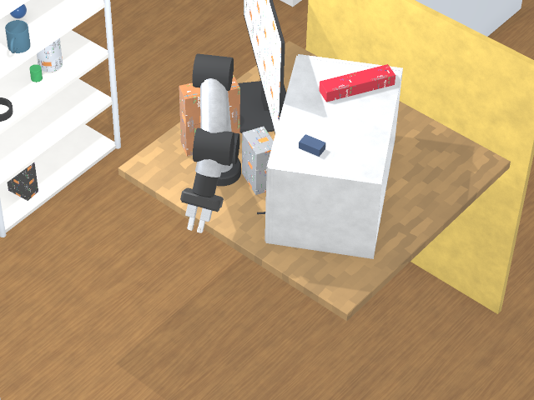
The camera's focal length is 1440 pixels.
[request] camera to the point at (x=400, y=187) distance pls
Answer in metres. Digits only.
[reply] 4.03
[request] Nearer to camera: the point at (x=380, y=107), or the point at (x=12, y=276)?
[reply] point at (x=380, y=107)
[request] If you stretched a string from the point at (x=278, y=260) straight to the point at (x=380, y=107), how long would it be in metres? Digits only.
[reply] 0.49
[request] depth from camera for the block at (x=312, y=145)
Answer in metres. Digits only.
[reply] 3.70
[request] Let me know the depth of the box at (x=256, y=157). Answer in metres. Digits only.
[reply] 3.89
[request] What distance is the monitor at (x=270, y=66) from the camera at in metres? Digits only.
[reply] 3.94
